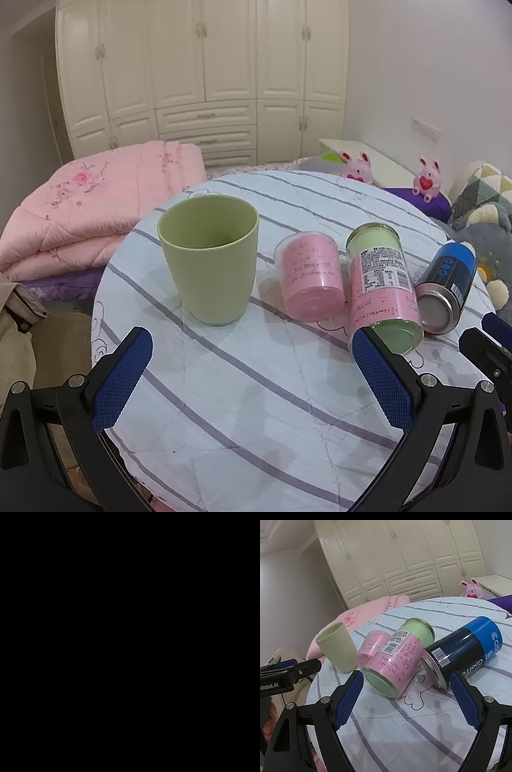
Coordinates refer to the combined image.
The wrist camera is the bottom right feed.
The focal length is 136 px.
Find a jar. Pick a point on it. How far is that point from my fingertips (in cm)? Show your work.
Where the fingertips would meet: pixel (407, 674), depth ≈ 12.9 cm
Jar: pixel (399, 656), depth ≈ 18.2 cm
Ahead = object depth - fingertip depth = 18.2 - 12.9 = 5.3 cm
Right of the fingertips ≈ -1.0 cm
Down from the fingertips ≈ -1.2 cm
Distance = √(ahead² + right² + down²) = √(5.3² + (-1.0)² + (-1.2)²) = 5.5 cm
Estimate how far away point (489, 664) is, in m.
0.17
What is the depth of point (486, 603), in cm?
32.8
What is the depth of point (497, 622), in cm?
24.5
